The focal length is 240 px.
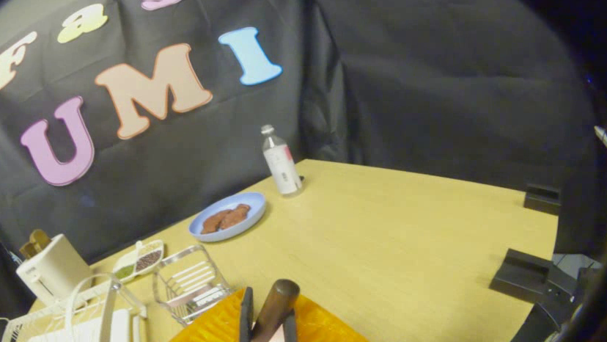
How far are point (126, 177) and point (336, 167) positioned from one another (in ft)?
2.40

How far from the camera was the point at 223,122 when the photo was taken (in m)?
0.84

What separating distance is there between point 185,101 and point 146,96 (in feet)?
0.50

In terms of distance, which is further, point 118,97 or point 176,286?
point 118,97

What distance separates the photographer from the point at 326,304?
242mm

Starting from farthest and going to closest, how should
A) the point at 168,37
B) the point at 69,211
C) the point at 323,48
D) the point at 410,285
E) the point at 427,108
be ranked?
the point at 323,48 > the point at 427,108 > the point at 168,37 > the point at 69,211 > the point at 410,285

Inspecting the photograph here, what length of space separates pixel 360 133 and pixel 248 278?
3.205 ft

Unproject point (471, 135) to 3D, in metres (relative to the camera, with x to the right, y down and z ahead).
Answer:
(0.665, -0.183, 0.770)

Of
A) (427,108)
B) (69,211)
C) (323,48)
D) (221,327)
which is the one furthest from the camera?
(323,48)

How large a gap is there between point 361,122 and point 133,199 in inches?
41.51

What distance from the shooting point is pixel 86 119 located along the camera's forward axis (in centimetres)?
55.9

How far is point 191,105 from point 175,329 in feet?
2.63

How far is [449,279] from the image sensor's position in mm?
224

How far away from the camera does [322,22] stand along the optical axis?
3.228 ft

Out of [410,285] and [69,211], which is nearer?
[410,285]

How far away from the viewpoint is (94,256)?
1.921 feet

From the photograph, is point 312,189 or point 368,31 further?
point 368,31

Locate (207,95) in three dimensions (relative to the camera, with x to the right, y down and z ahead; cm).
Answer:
(-34.4, -33.1, 80.4)

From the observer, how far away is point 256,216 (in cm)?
50.3

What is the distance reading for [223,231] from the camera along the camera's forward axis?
45.9 centimetres

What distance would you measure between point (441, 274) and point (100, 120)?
3.284ft

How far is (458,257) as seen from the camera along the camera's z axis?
0.837 feet

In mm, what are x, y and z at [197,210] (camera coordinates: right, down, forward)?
(-393, 165, 820)
